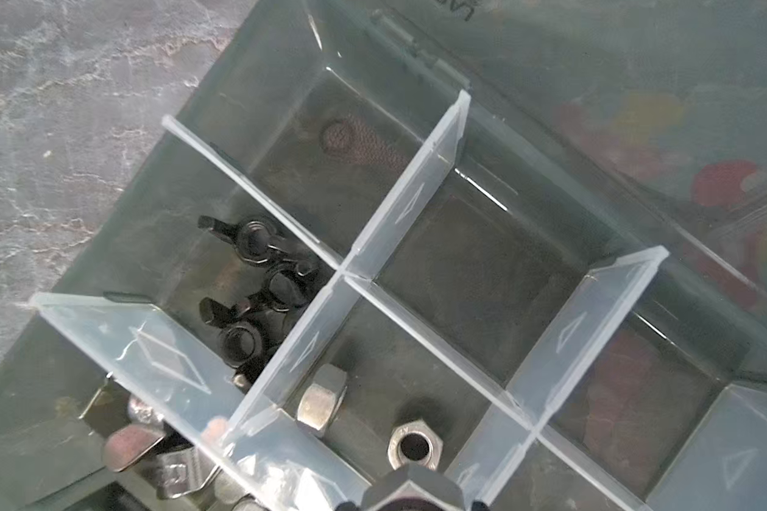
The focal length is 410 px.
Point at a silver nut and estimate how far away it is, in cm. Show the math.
Location: (414, 446)
Edges: (389, 443), (442, 445)
Span in pixels = sqrt((442 - 389)**2 + (445 - 443)**2) = 53 px
Real span ~ 2.2 cm
Distance from the camera = focal length * real span / span in pixels = 410 * 2.2 / 53 = 17.0 cm
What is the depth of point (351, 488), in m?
0.160
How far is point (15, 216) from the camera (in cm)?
18.8
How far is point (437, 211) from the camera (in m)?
0.178
